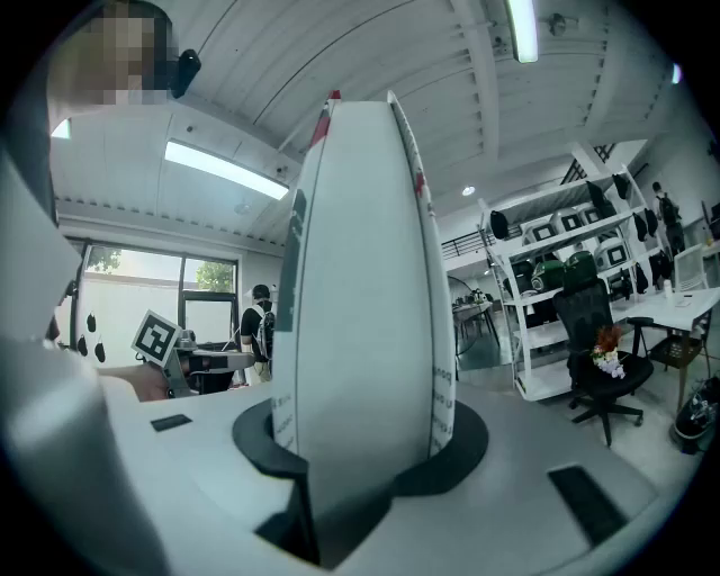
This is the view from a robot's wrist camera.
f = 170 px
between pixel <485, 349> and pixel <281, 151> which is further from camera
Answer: pixel <485, 349>
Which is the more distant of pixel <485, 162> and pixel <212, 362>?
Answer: pixel <485, 162>
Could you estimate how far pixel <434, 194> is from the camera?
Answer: ~6.7 feet
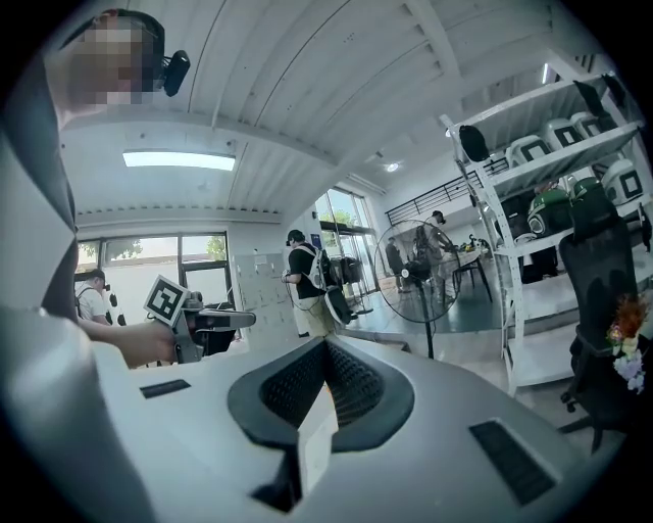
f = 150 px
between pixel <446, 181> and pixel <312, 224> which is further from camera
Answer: pixel <446, 181>
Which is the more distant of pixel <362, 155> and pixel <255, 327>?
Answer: pixel <255, 327>
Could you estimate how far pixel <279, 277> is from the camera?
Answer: ~9.1 feet
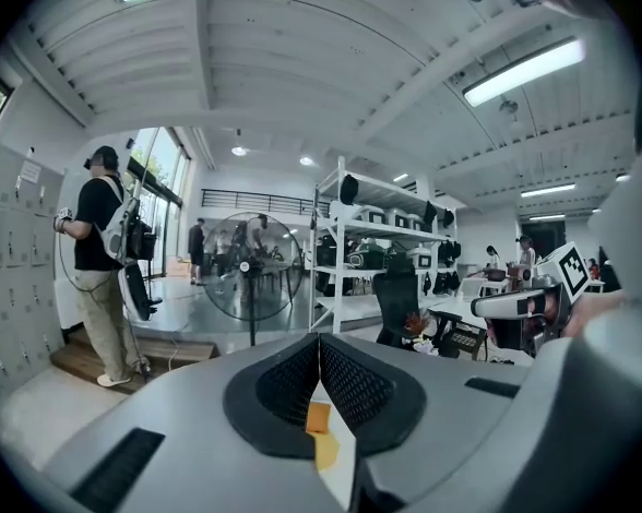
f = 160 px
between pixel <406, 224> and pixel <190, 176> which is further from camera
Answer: pixel <190, 176>
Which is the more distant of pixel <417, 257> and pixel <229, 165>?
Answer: pixel <229, 165>
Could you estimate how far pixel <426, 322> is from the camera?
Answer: ~4.0 feet
